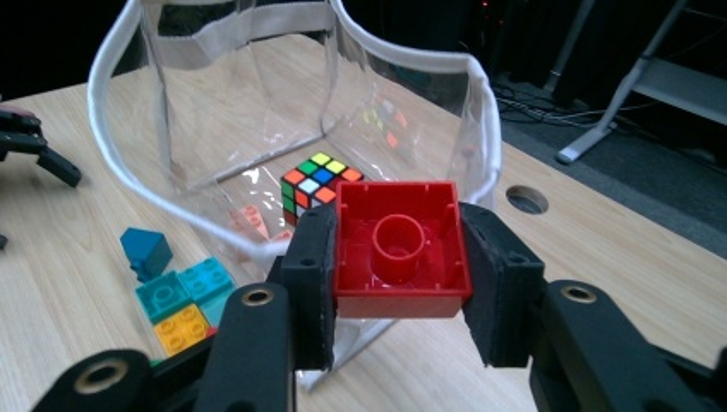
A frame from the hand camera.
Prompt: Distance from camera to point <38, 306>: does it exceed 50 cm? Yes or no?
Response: No.

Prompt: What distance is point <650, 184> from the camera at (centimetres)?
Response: It's 155.6 cm away.

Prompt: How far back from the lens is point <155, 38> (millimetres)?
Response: That's 251 mm.

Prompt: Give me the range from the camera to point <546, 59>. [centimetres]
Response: 201.6 cm or so.

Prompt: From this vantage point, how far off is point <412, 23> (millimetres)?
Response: I'd say 1636 mm.

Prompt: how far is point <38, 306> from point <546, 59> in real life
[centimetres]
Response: approx 230.4 cm

